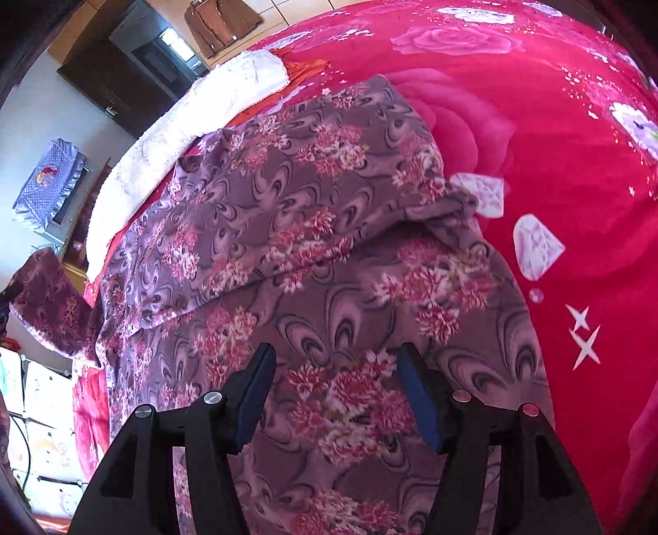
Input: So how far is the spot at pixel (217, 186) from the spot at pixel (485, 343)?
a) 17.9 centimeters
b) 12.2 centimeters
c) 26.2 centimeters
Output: c
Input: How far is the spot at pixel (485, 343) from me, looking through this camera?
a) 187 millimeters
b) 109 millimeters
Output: b
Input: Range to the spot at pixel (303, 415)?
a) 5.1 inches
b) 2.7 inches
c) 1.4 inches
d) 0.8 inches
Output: a
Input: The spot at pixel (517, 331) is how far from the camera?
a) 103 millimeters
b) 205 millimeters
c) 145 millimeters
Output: a
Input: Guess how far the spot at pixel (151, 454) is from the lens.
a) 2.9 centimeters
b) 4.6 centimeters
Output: b
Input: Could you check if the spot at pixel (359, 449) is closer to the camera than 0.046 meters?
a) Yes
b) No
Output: b
